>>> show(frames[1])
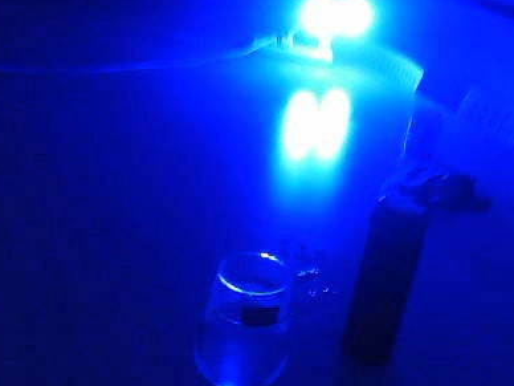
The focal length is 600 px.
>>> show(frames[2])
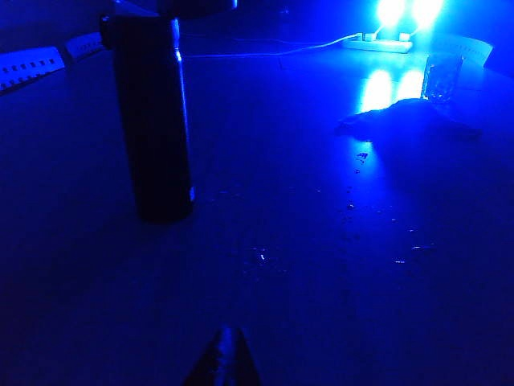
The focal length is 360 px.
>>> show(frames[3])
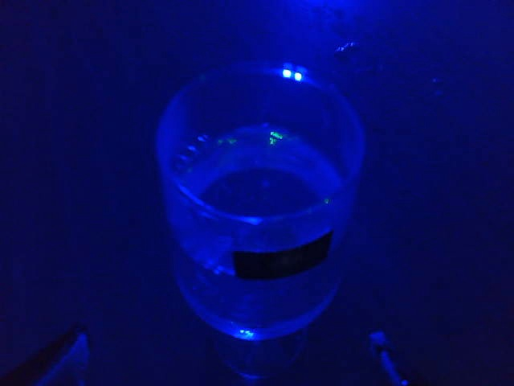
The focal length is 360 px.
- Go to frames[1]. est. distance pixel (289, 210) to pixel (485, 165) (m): 0.619
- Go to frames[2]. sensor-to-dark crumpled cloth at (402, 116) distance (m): 0.704
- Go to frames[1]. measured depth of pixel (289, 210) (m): 1.067
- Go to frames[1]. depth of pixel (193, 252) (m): 0.904
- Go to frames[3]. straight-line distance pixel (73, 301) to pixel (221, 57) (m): 0.327
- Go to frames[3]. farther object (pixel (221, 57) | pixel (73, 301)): pixel (221, 57)
